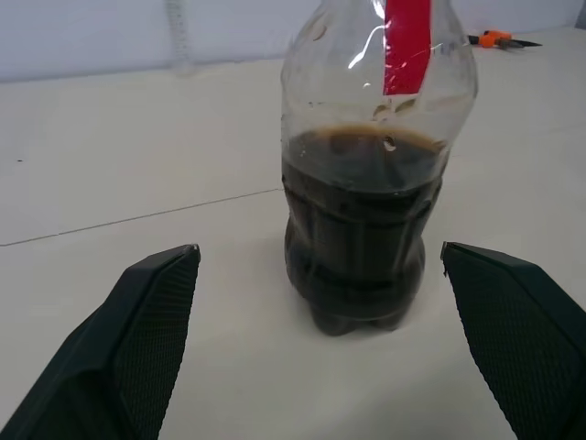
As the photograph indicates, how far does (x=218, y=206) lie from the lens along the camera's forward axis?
0.786 feet

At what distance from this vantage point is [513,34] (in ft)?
2.147

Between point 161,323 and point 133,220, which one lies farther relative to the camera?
point 133,220

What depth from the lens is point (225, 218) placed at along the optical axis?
0.229 m

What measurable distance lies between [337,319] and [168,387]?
91 mm

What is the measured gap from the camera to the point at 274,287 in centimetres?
18.0

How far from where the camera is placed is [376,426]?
0.390ft

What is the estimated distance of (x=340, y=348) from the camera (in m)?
0.153

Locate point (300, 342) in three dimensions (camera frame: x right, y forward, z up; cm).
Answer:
(0.4, 15.7, -5.3)

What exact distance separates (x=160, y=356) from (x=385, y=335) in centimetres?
11.1

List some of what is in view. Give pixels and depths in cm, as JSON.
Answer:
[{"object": "dark drink", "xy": [357, 237], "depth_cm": 12.4}]

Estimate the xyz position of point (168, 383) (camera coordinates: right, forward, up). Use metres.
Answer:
(-0.027, 0.076, -0.035)

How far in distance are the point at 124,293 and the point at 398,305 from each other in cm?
11.2

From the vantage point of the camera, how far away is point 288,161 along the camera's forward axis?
124 mm

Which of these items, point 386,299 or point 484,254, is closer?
point 484,254

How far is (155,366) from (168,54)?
1.739 ft

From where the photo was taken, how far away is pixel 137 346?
0.063m

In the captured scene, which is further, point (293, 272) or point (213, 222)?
point (213, 222)
